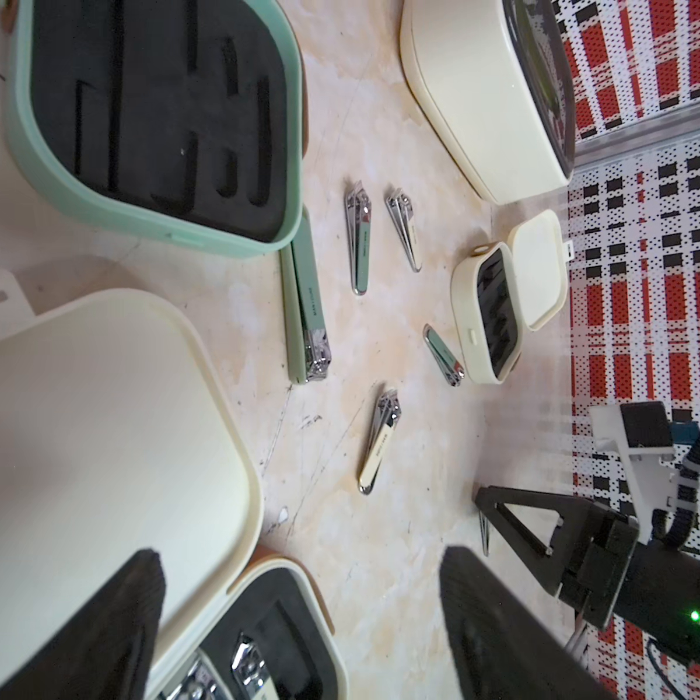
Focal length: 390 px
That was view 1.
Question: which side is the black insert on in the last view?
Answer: left

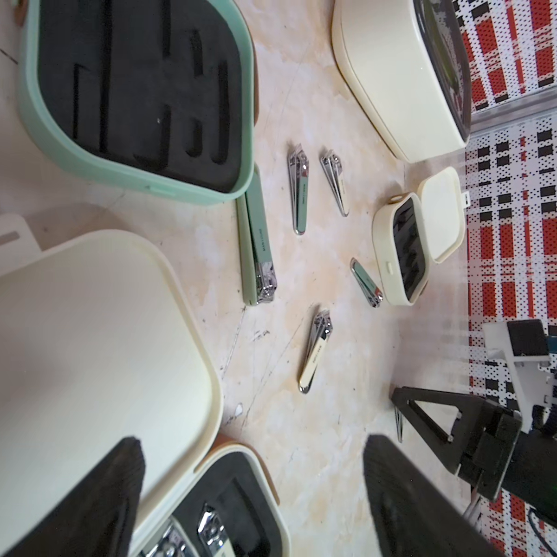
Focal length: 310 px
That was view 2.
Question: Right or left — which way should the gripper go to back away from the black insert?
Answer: right

